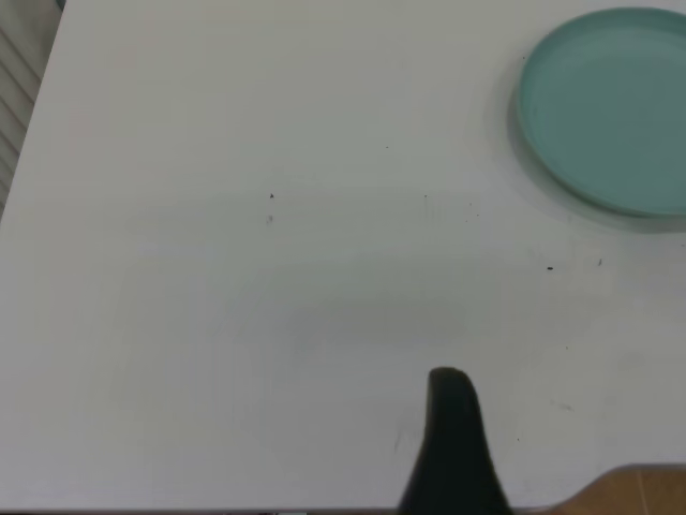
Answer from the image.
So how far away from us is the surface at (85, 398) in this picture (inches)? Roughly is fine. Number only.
18
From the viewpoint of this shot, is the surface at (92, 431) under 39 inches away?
Yep
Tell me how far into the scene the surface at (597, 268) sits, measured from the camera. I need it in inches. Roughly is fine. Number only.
18
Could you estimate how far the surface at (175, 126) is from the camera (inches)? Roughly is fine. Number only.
22
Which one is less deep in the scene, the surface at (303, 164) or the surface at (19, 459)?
surface at (19, 459)
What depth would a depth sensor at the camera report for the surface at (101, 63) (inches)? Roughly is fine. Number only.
23
